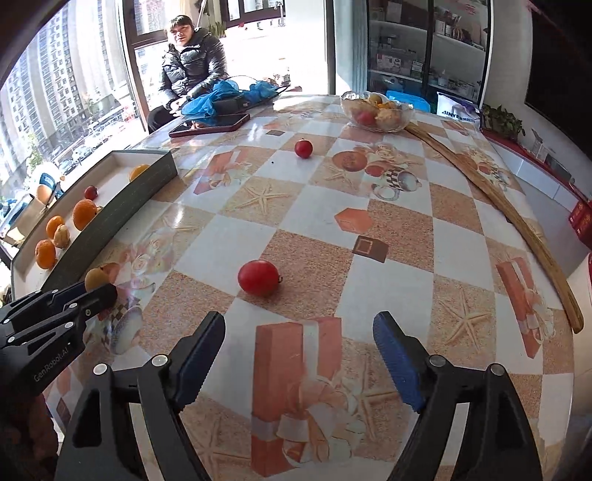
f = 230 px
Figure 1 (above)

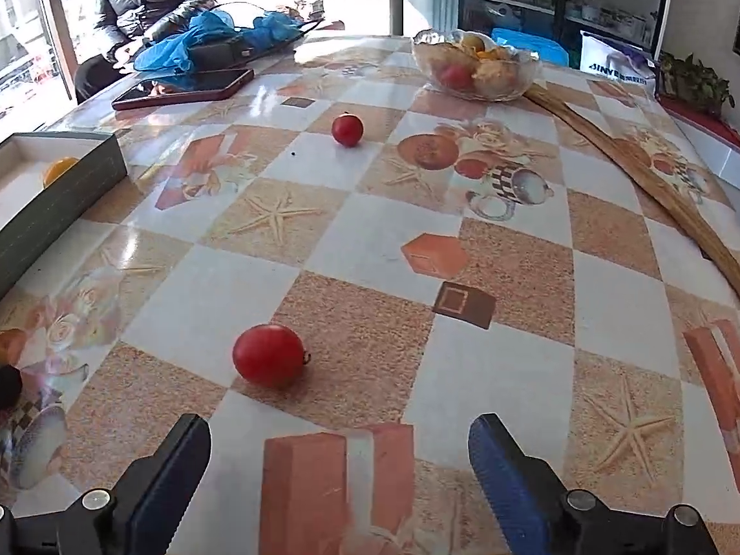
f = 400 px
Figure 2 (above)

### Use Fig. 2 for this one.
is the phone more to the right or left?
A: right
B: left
B

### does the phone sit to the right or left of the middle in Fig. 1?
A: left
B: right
A

